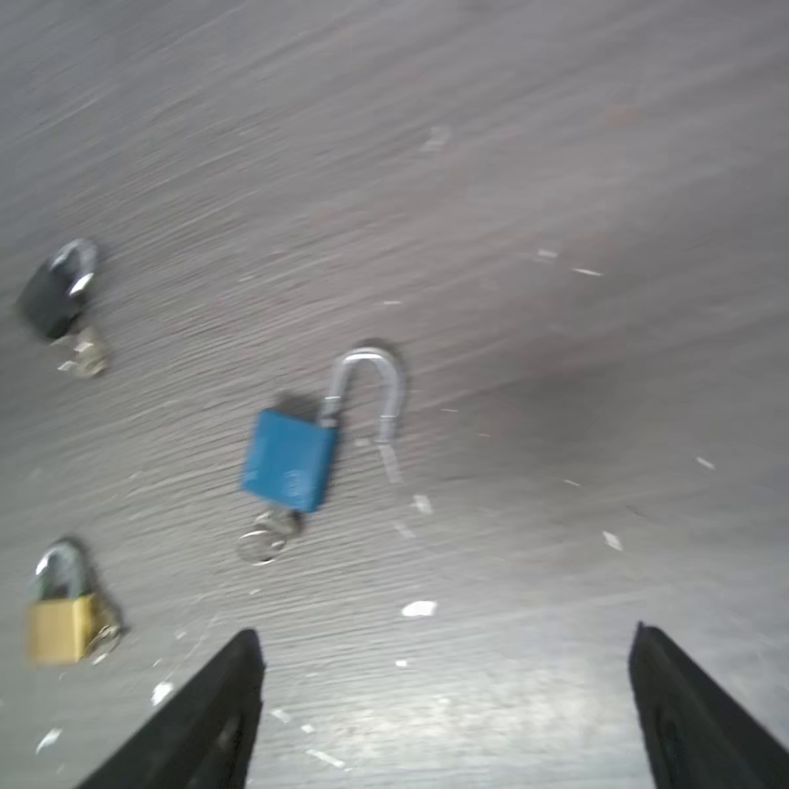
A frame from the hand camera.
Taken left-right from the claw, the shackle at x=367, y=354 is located 35 mm left.
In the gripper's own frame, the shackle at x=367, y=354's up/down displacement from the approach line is 15 mm up.
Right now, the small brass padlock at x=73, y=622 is 226 mm from the gripper tips.
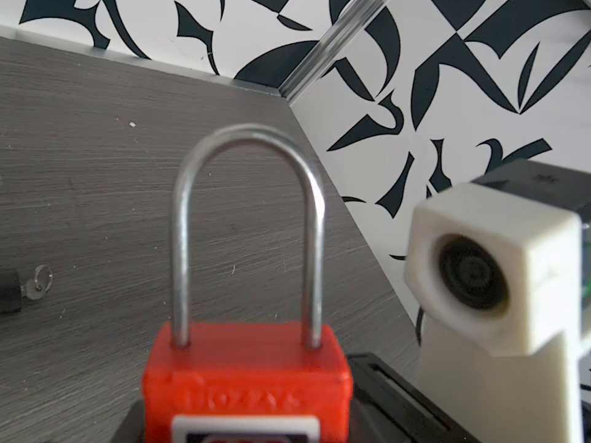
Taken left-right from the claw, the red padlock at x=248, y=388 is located 2 mm right.
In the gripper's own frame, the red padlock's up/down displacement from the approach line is 24 mm up.
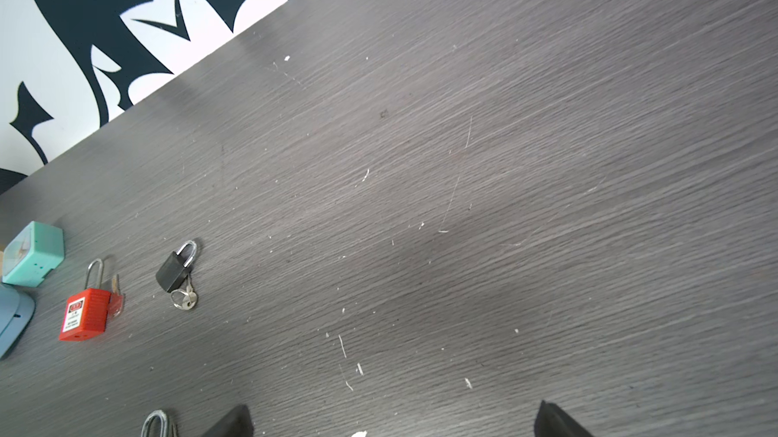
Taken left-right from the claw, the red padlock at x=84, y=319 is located 328 mm left.
